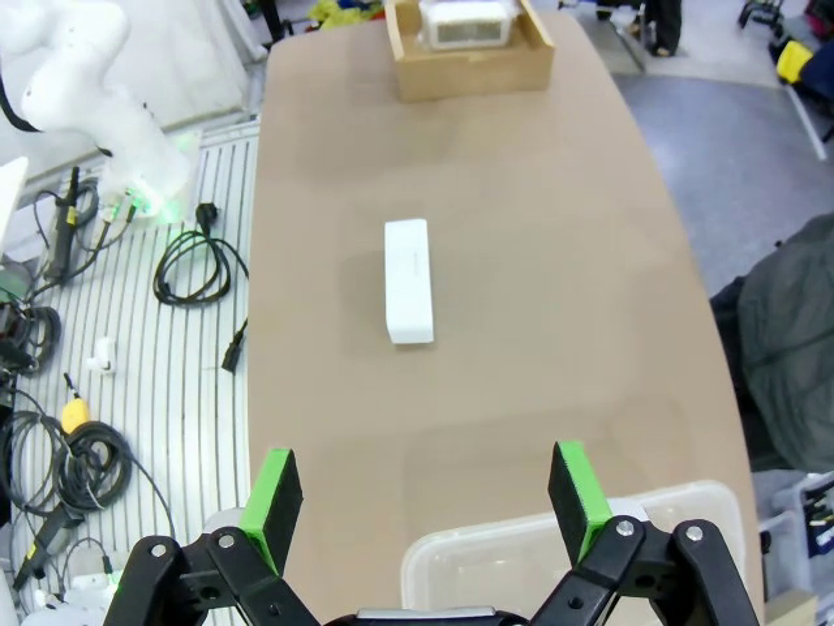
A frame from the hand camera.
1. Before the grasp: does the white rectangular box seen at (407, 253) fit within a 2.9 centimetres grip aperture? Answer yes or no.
no
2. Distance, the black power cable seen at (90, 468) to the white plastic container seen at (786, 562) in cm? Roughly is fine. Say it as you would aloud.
one hundred eighty-eight centimetres
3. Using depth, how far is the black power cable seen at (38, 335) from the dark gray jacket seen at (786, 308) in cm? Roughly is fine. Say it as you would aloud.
one hundred thirty centimetres
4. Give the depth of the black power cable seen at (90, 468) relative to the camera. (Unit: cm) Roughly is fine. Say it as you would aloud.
sixty-two centimetres
